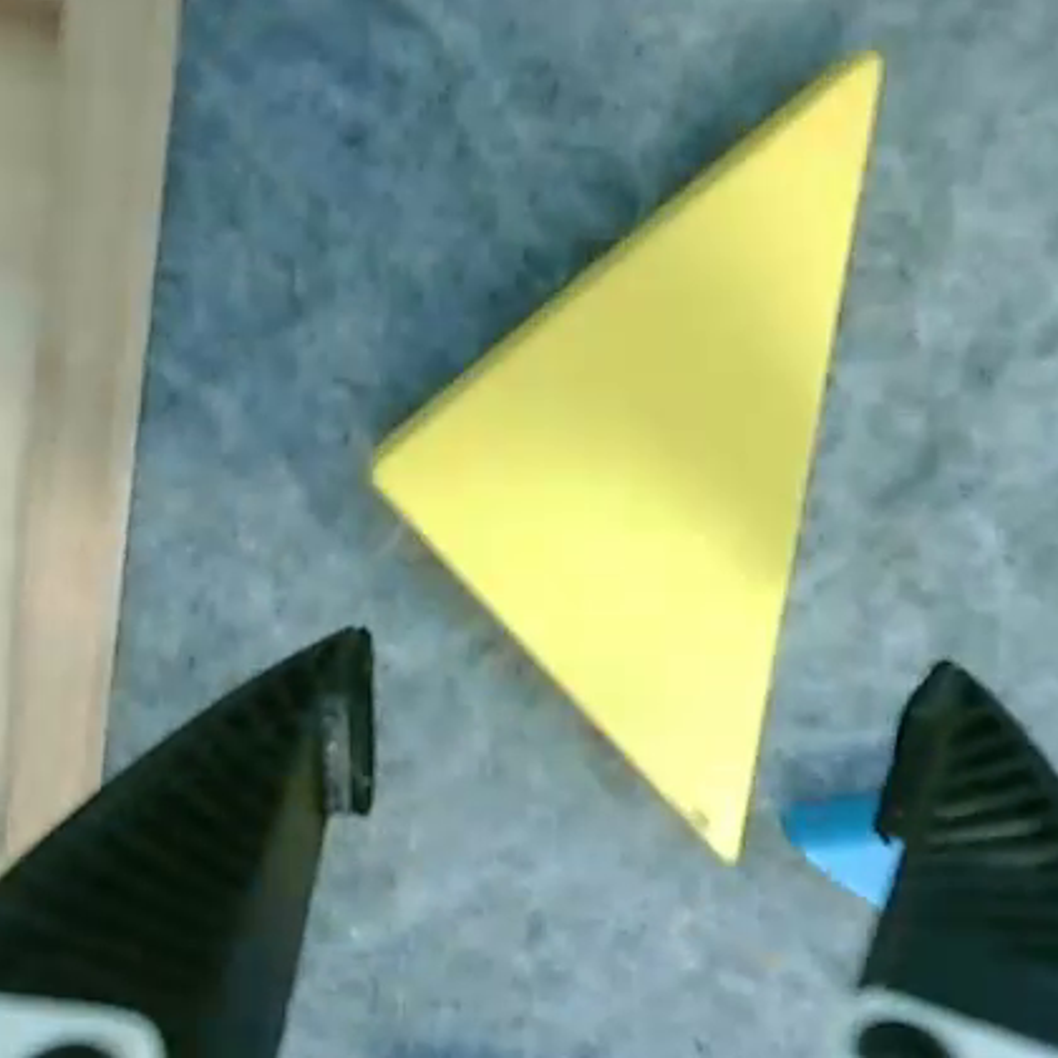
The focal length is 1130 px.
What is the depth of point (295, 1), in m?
0.121
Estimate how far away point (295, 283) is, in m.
0.130
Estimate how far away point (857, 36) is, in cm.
12.2
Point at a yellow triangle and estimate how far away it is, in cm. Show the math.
Position in the image: (656, 492)
Edge pixels: (444, 392), (813, 460)
Apparent size = sqrt((813 - 444)^2 + (460 - 392)^2) = 375 px
Physical size ≈ 4.2 cm
Distance from the camera = focal length * physical size / apparent size = 1130 * 4.2 / 375 = 12.7 cm
